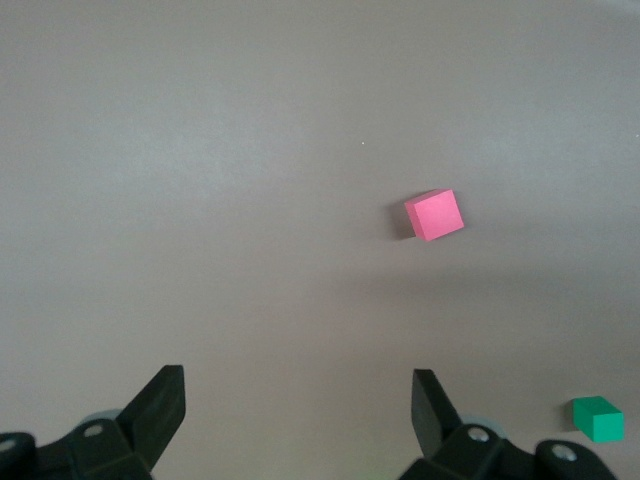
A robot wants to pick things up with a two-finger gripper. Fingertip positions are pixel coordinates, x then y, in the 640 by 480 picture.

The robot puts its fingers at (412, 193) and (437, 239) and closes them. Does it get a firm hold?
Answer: Yes

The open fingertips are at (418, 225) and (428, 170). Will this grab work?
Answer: No

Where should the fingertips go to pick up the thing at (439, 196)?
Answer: [[418, 188], [443, 239]]

